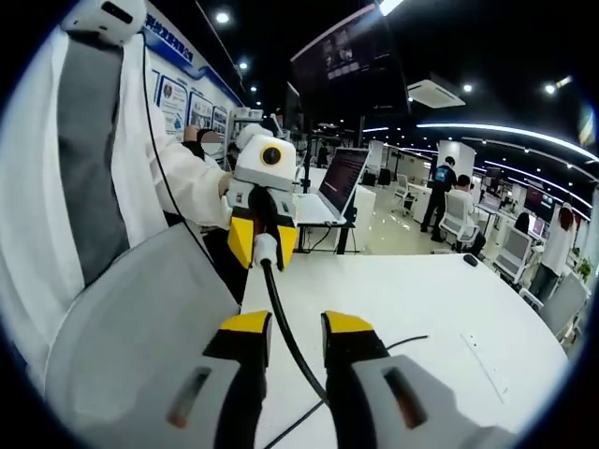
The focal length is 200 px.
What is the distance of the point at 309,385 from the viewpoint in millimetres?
260

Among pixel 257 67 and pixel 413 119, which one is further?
pixel 413 119

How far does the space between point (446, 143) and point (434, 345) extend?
6610 millimetres

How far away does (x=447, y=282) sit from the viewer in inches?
22.66

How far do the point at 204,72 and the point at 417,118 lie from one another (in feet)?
16.58

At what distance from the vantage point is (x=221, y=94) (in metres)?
2.91

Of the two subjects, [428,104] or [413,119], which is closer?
[428,104]

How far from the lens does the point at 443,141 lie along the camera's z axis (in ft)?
14.98

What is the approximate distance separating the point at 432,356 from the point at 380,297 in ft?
0.79

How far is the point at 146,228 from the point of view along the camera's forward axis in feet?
0.83

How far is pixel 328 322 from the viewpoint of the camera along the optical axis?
0.309 ft

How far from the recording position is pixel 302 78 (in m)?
0.70

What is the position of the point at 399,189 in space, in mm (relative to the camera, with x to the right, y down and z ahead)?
(2337, -851, 4157)

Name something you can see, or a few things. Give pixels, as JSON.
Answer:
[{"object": "black cable", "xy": [279, 318]}]

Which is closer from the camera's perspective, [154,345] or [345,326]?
[345,326]

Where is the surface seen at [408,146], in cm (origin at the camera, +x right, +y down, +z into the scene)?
(330.2, -240.4, 497.2)

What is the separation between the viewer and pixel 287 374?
11.02 inches

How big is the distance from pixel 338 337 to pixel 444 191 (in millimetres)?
3544
